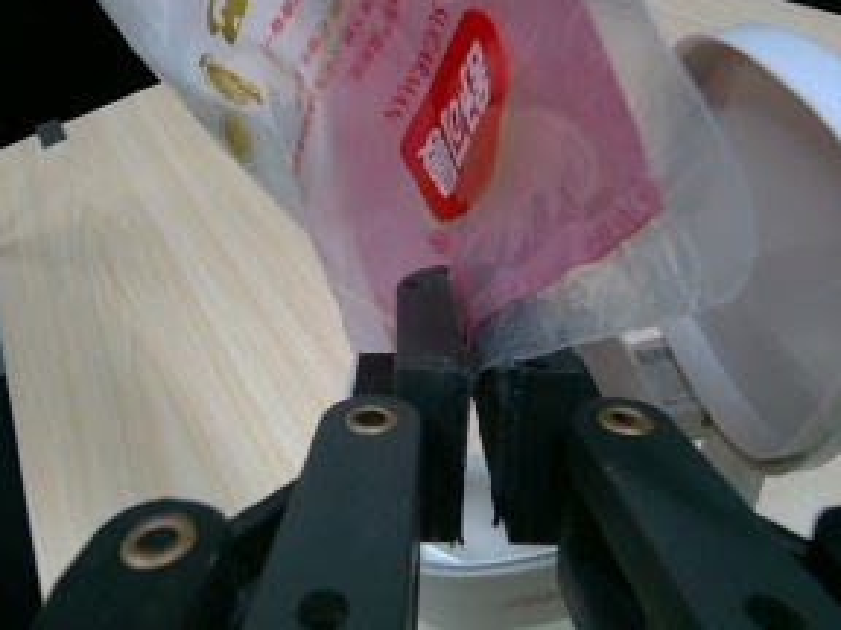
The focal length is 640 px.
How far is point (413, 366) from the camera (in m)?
0.079
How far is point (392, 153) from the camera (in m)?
0.122
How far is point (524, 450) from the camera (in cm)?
8.1
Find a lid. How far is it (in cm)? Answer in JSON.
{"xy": [798, 357], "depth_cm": 11.5}
